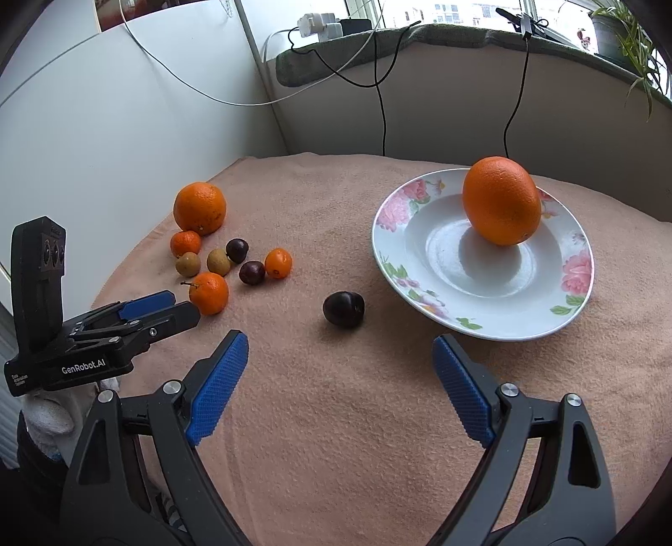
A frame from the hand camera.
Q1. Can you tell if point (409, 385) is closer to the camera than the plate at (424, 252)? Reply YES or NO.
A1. YES

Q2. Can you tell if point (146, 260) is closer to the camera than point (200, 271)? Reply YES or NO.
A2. NO

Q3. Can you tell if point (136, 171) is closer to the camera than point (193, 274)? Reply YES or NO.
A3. NO

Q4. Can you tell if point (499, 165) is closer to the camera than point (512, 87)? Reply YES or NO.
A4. YES

